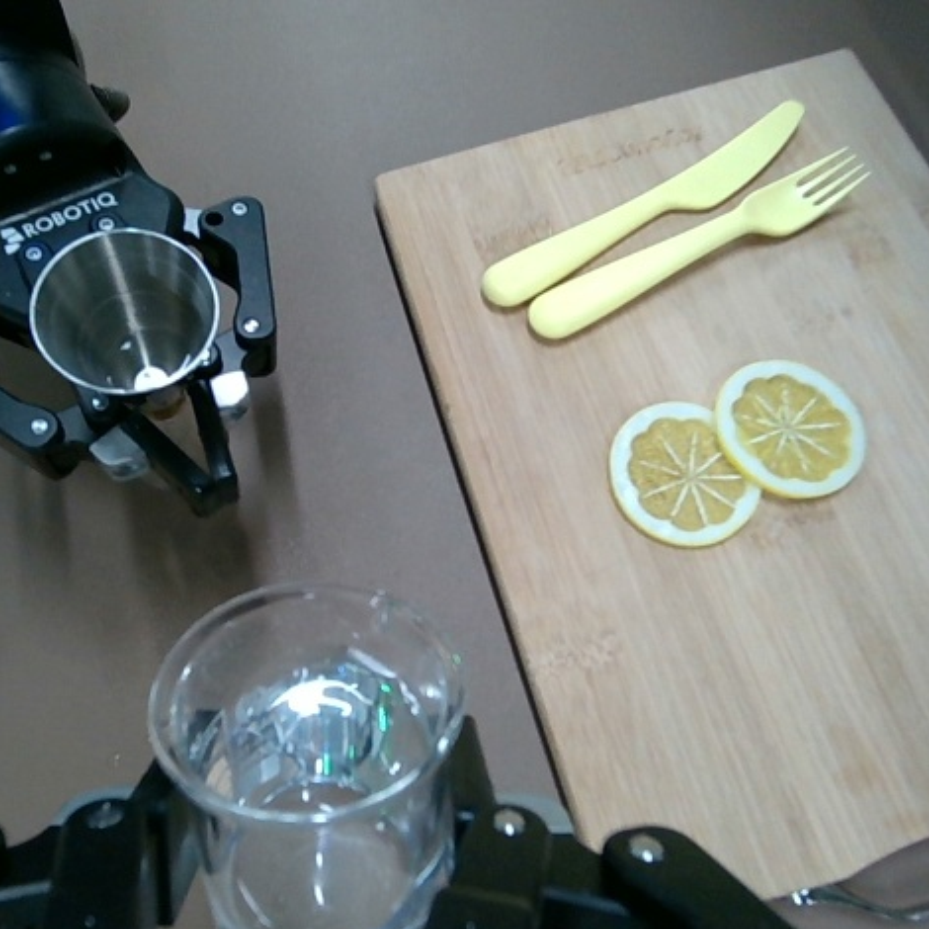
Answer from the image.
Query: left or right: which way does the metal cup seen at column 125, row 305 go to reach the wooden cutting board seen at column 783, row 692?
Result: right
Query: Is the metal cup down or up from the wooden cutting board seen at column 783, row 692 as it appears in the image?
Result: up
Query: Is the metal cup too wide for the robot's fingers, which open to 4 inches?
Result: no
